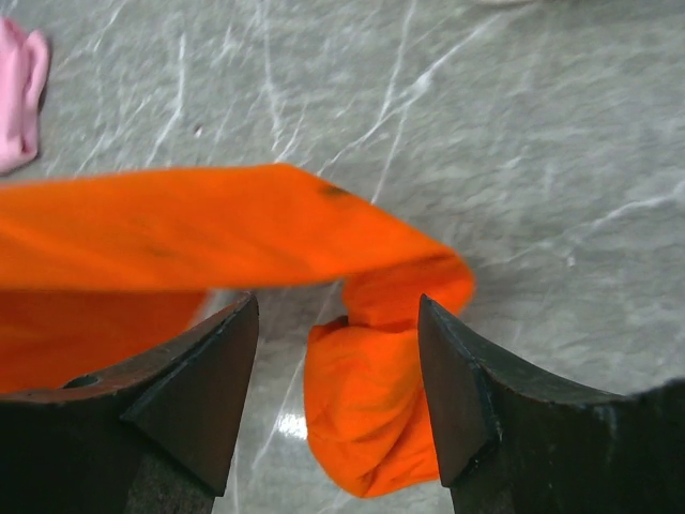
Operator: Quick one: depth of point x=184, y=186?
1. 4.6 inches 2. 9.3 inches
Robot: 2
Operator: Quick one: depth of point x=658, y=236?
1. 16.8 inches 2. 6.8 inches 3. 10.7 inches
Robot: 3
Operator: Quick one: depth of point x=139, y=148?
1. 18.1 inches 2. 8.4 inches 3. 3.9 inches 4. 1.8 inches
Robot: 1
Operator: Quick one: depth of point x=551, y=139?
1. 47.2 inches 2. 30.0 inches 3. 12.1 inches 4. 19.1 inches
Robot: 3
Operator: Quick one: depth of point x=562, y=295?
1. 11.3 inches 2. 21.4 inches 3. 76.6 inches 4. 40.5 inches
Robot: 1
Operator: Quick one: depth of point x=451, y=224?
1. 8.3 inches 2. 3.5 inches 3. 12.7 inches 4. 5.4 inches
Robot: 3
